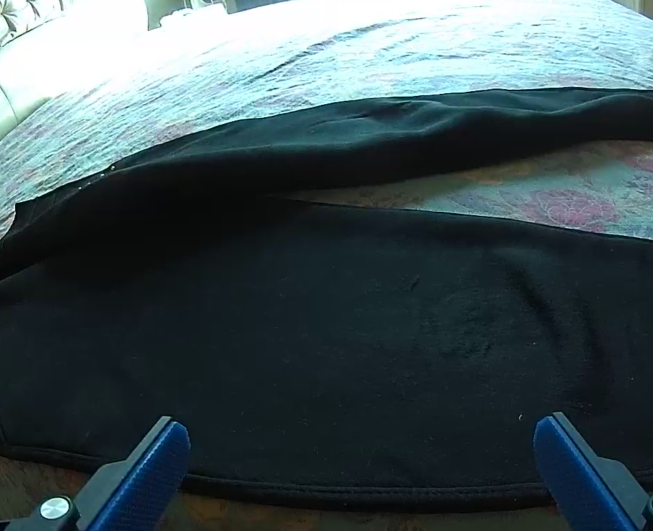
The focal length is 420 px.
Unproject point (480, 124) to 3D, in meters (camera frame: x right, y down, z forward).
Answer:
(0.113, -0.109, 0.293)

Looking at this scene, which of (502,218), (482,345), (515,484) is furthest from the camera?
(502,218)

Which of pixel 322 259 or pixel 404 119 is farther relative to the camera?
pixel 404 119

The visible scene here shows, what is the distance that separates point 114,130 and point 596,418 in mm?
693

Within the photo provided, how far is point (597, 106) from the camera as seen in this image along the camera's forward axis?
0.30 m

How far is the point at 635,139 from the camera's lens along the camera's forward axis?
0.978 feet

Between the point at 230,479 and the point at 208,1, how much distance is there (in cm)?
282.9

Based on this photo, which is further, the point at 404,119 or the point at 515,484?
the point at 404,119

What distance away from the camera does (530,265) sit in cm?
21.1

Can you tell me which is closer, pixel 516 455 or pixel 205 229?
pixel 516 455

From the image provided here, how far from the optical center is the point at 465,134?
0.29 metres

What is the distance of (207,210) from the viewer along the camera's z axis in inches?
11.98

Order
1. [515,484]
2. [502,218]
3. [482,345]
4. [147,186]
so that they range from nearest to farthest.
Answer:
1. [515,484]
2. [482,345]
3. [502,218]
4. [147,186]

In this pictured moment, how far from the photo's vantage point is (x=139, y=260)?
0.910 feet

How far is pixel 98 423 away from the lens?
0.18 m

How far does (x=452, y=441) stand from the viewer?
0.499 feet

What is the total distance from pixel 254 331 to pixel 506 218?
16.3 cm

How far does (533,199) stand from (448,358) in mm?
142

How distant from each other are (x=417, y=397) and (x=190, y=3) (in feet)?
9.13

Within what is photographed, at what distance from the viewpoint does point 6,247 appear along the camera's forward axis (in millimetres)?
312

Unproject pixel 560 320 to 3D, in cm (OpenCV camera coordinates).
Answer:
(11.3, 2.5, 18.1)

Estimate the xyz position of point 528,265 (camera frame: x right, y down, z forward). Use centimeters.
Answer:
(10.9, -0.1, 21.1)

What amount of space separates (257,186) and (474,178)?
15.5cm
